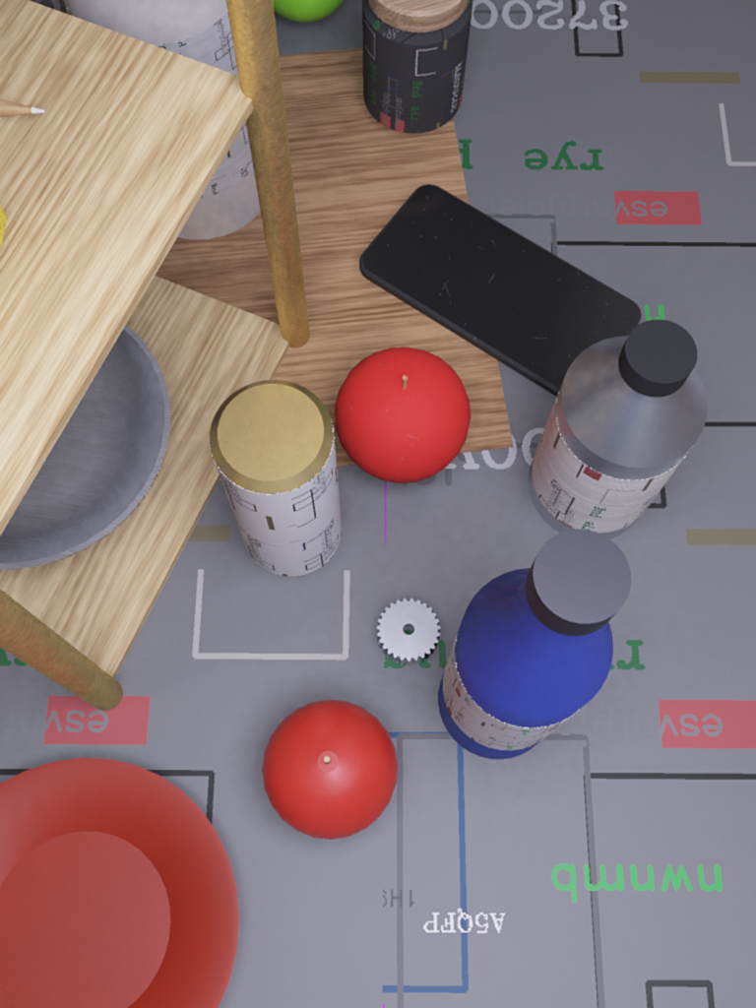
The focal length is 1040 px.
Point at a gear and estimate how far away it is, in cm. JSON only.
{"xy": [411, 621], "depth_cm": 53.3}
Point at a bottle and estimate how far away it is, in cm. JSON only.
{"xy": [618, 429], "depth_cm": 45.3}
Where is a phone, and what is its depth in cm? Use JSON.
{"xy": [494, 286], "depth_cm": 60.7}
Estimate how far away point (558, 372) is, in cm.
58.8
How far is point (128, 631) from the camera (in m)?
0.538
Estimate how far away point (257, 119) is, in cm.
42.2
